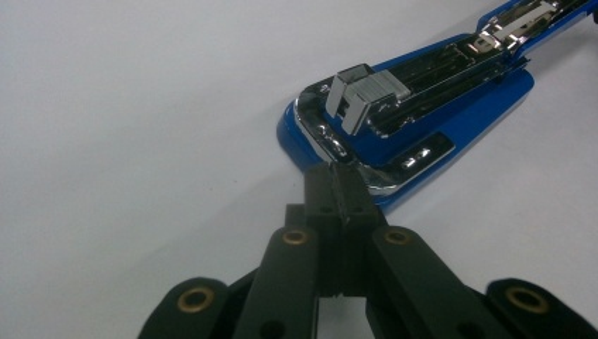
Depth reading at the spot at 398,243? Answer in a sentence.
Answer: The spot at 398,243 has a depth from the camera of 6.5 centimetres.
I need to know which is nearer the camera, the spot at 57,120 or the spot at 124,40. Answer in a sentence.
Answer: Looking at the spot at 57,120 and the spot at 124,40, what sits nearer the lens is the spot at 57,120.
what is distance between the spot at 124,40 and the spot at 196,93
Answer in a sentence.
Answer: Going straight from the spot at 124,40 to the spot at 196,93 covers 4.6 centimetres.
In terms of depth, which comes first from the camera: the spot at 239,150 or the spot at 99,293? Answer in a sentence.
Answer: Comparing how far the spot at 239,150 and the spot at 99,293 are from the camera, the nearer is the spot at 99,293.
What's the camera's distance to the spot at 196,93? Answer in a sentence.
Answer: The camera sees the spot at 196,93 at a depth of 13.0 centimetres.
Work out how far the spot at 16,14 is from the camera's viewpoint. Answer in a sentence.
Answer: The spot at 16,14 is at a depth of 13.5 centimetres.
